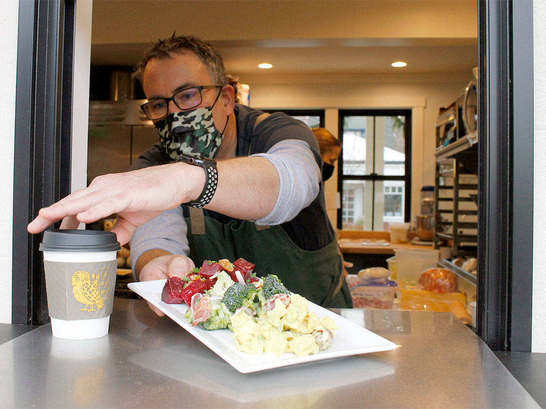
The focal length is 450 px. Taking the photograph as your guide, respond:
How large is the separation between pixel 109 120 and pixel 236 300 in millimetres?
3896

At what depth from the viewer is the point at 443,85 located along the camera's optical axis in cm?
524

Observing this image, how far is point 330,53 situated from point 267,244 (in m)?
3.38

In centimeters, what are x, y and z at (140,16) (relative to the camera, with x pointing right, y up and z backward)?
(-93, 132, -312)

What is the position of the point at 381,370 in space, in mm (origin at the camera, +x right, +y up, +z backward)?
(151, -232, -623)

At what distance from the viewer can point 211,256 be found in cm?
150

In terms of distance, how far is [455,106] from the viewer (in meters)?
2.93

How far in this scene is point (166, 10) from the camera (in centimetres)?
301

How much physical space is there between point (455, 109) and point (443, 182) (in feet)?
5.28

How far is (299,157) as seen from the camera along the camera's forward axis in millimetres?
1116

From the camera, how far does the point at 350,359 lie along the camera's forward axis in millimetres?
663

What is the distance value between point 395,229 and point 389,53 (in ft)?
6.09

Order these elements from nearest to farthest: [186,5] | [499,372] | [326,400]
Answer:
[326,400] < [499,372] < [186,5]

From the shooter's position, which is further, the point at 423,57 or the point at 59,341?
the point at 423,57

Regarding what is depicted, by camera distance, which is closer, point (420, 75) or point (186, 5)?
point (186, 5)

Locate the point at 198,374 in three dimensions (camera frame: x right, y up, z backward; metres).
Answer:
(-0.10, -0.23, -0.60)

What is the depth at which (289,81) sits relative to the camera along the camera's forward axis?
5380 mm

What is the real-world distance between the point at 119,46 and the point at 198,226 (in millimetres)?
2371

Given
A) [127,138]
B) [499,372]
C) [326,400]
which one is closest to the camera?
[326,400]

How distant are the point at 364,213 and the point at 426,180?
0.83m

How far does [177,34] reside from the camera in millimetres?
3091

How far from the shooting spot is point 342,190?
556 centimetres

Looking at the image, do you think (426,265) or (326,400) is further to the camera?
(426,265)
